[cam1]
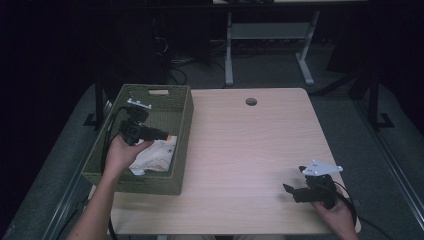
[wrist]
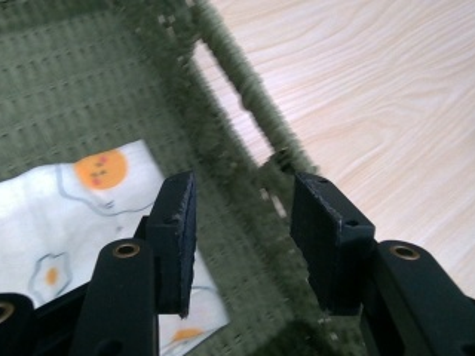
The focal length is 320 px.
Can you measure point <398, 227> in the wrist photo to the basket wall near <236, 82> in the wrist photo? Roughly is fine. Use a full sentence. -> The actual distance between point <398, 227> in the wrist photo and the basket wall near <236, 82> in the wrist photo is close to 8in.
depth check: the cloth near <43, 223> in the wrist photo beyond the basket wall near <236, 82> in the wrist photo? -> Yes.
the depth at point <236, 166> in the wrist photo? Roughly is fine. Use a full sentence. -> The z-distance from the camera to point <236, 166> in the wrist photo is 8in.
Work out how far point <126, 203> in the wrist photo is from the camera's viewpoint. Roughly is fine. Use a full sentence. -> The estimated depth of point <126, 203> in the wrist photo from the camera is 8in.
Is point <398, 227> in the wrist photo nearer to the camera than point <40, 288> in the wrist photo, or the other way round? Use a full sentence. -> Of point <40, 288> in the wrist photo and point <398, 227> in the wrist photo, the shallower in depth is point <40, 288> in the wrist photo.
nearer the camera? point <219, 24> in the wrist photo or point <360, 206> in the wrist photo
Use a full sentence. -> Between point <219, 24> in the wrist photo and point <360, 206> in the wrist photo, the one closer to the camera is point <219, 24> in the wrist photo.
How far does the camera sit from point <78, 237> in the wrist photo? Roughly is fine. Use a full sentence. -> Point <78, 237> in the wrist photo sits 8in from the camera.
